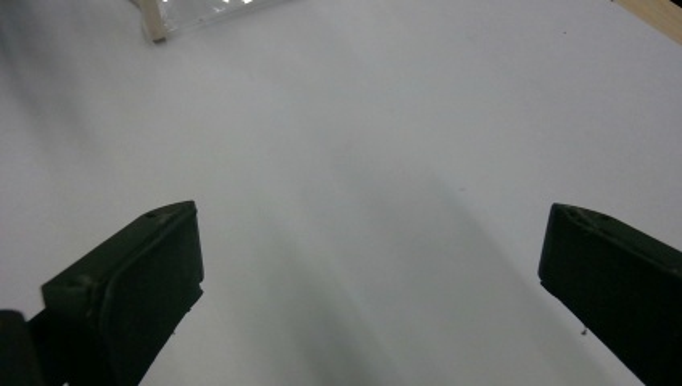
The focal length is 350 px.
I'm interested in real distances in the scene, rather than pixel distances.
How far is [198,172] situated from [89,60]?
113 millimetres

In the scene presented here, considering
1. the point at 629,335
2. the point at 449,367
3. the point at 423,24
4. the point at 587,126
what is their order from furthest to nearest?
the point at 423,24
the point at 587,126
the point at 449,367
the point at 629,335

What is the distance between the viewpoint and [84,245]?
16.6 cm

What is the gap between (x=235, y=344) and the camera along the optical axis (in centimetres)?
15.3

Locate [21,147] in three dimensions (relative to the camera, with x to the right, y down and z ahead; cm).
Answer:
(-17.2, -2.4, 18.7)

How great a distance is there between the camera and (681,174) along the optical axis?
0.215m

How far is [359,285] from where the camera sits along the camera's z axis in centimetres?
16.9

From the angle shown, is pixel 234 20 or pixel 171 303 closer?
pixel 171 303

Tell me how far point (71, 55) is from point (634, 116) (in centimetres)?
37.0

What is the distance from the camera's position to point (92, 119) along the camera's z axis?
0.198 metres

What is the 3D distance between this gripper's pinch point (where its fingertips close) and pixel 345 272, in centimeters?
6.8

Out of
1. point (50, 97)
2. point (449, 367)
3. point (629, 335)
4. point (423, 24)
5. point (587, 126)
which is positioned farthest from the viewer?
point (423, 24)

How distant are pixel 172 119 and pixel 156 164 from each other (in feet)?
0.101

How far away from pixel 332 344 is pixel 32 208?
162 millimetres

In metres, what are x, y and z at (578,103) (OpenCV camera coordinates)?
(0.162, -0.060, 0.236)

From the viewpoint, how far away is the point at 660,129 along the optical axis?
0.758 ft

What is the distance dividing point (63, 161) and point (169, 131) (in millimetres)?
55

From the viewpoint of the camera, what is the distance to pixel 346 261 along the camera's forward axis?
174mm

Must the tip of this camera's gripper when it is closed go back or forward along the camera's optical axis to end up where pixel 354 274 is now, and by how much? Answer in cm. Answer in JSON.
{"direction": "forward", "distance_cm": 5.9}

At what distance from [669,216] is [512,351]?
133 millimetres

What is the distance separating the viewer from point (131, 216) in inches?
6.88

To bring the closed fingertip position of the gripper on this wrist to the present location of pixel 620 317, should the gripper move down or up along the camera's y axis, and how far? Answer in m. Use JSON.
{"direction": "down", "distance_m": 0.019}

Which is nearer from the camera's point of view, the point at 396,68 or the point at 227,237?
the point at 227,237

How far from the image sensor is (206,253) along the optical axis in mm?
170

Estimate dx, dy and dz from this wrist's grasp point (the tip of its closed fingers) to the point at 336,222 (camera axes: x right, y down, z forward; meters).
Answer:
(-0.011, 0.009, 0.070)

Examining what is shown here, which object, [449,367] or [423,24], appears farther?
[423,24]

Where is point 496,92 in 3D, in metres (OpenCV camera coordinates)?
(0.105, -0.067, 0.234)
